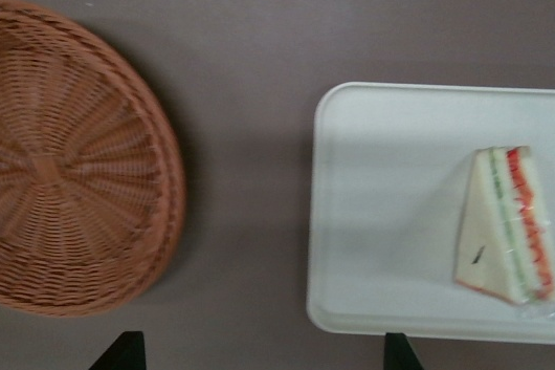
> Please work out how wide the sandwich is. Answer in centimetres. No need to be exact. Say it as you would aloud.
eight centimetres
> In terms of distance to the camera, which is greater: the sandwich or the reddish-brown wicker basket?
the reddish-brown wicker basket
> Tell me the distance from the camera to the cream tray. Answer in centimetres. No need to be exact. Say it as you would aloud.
forty-one centimetres
